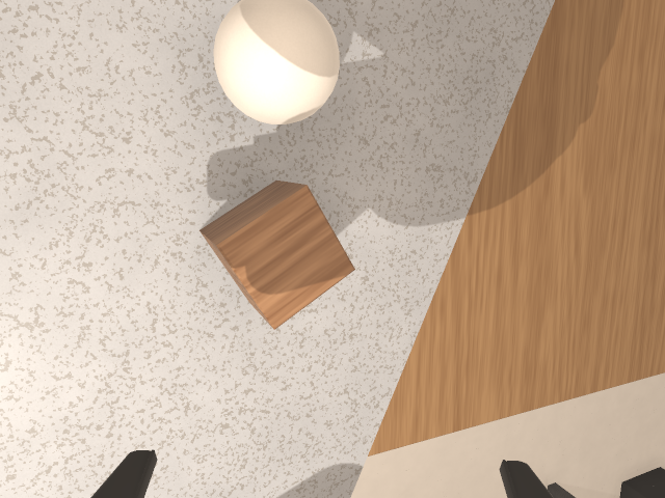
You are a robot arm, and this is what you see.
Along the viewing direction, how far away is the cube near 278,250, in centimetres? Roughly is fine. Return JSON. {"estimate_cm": 21}
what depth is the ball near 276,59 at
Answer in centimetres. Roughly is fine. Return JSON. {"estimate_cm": 19}
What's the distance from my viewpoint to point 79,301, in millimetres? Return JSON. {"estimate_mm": 228}
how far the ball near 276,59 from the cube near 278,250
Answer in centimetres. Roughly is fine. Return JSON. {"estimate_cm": 8}
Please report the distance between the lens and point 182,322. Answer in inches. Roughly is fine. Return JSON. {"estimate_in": 10}
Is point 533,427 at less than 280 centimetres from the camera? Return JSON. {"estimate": true}
